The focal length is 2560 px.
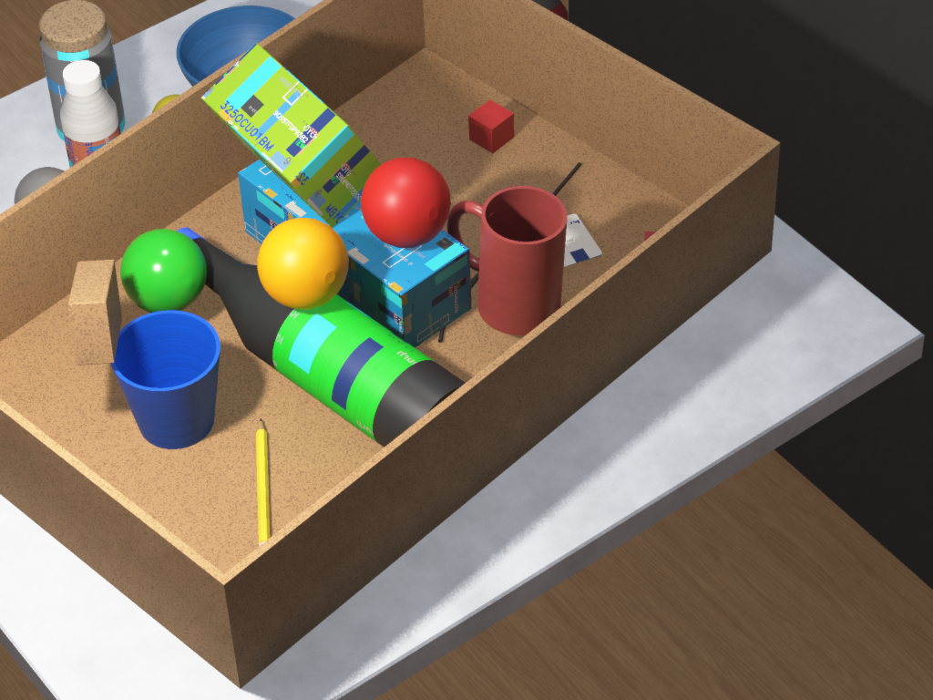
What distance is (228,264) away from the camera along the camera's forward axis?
2.046 metres

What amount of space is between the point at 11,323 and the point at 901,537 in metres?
1.036

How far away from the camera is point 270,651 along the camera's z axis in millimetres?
1835

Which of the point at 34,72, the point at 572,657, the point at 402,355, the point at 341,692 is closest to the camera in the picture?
the point at 341,692

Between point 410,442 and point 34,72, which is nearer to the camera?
point 410,442

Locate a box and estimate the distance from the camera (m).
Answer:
[95,312], 1.896 m

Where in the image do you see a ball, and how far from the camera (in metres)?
(163,271), 2.000 metres

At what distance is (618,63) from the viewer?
2.115m

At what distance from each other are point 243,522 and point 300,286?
183 mm

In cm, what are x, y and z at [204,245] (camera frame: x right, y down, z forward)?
(-21.1, -8.4, 206.4)

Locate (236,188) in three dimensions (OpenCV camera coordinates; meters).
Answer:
(-0.196, -0.138, 2.186)

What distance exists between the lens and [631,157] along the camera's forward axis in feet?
7.136

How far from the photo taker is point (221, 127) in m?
2.145

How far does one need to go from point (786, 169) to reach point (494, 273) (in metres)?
0.604

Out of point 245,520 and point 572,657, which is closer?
point 245,520

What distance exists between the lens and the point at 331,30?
219.0cm

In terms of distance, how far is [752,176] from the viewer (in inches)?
79.75

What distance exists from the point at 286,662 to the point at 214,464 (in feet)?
0.648

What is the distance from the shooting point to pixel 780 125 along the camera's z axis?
2.490 metres
